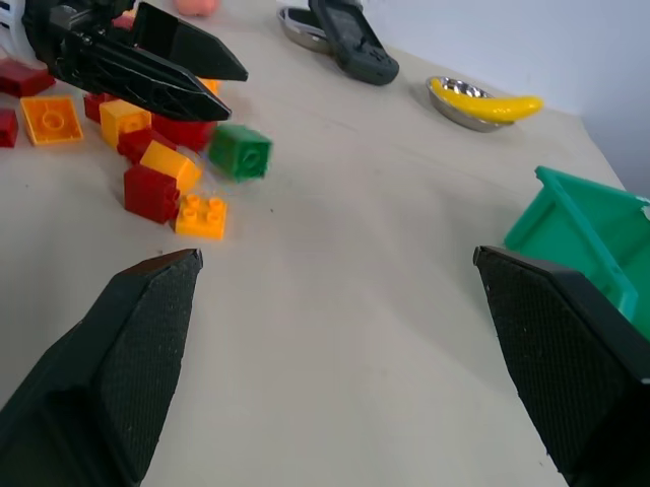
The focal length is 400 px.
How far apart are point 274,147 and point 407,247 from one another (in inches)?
6.29

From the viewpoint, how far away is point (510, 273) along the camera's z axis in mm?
87

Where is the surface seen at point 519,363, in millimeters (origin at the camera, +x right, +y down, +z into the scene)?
(41, 25, 83)

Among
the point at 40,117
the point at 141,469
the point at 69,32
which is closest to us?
the point at 141,469

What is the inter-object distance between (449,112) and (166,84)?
456mm

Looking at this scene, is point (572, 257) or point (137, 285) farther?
point (572, 257)

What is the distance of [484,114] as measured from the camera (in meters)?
0.562

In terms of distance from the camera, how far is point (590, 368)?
62mm

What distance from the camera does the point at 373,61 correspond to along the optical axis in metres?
0.557

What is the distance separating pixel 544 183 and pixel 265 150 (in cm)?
23.6

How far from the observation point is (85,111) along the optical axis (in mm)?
333

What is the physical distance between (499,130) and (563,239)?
35.6 centimetres

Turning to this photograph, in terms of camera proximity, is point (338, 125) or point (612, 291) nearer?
point (612, 291)

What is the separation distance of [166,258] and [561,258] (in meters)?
0.311

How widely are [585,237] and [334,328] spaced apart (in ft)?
0.624

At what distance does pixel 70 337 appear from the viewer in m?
0.062

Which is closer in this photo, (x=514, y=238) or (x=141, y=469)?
(x=141, y=469)

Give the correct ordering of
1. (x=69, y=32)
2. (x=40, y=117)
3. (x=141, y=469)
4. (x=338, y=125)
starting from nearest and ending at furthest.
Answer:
(x=141, y=469), (x=69, y=32), (x=40, y=117), (x=338, y=125)

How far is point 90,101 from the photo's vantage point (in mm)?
324

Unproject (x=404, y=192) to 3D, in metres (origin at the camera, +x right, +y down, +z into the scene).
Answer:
(0.084, -0.051, 0.404)

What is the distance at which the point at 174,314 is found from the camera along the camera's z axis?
85 mm

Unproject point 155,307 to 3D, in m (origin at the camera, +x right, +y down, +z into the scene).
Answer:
(-0.031, 0.012, 0.075)

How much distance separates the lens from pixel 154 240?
268mm
